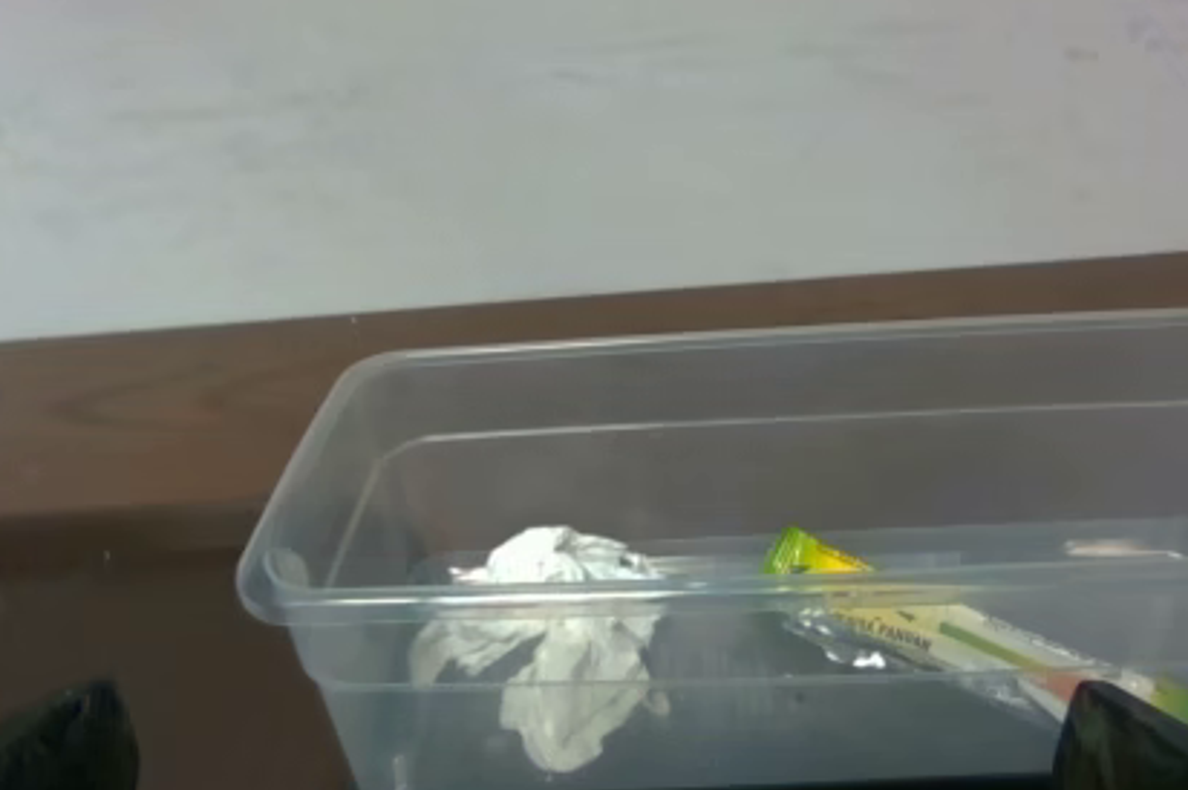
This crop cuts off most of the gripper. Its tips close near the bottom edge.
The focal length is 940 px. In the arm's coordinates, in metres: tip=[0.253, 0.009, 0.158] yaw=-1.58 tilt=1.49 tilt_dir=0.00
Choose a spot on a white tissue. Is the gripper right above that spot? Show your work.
White tissue: pixel (575, 693)
Spot straight below the gripper: below the picture
Offset right in the picture ≈ -0.014 m
Offset up in the picture ≈ 0.104 m
Picture right, in the arm's axes = (cos(yaw), sin(yaw)) = (cos(-1.58), sin(-1.58)) = (-0.009, -1.000)
Picture up, in the arm's axes = (-sin(yaw), cos(yaw)) = (1.000, -0.009)
Move = offset right × picture right + offset up × picture up = -0.014 × (-0.009, -1.000) + 0.104 × (1.000, -0.009) = (0.104, 0.013) m
New position = tip + move = (0.253, 0.009) + (0.104, 0.013) = (0.357, 0.022) m
Length of the move = √(0.104² + 0.013²) = 0.105 m
Lined up (within 0.02 m)? 0.105 ≥ 0.02, so no
